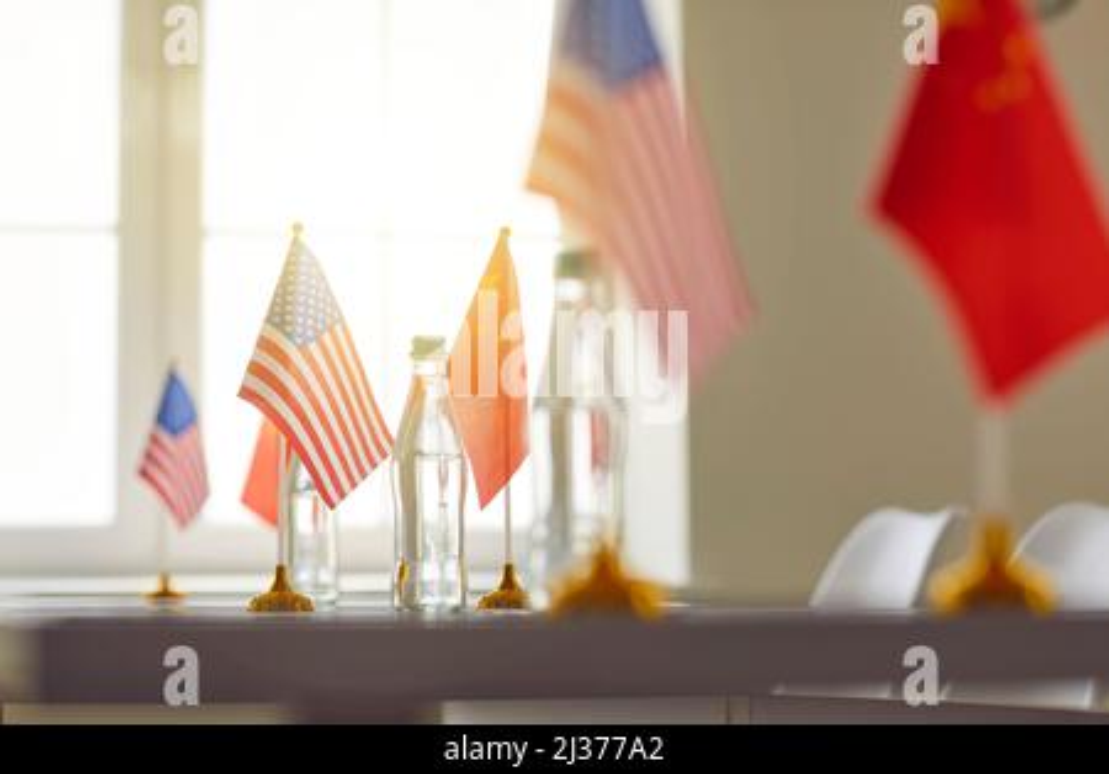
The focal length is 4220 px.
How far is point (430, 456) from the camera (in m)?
5.051
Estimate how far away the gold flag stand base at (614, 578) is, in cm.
303.3
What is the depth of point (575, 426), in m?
3.682
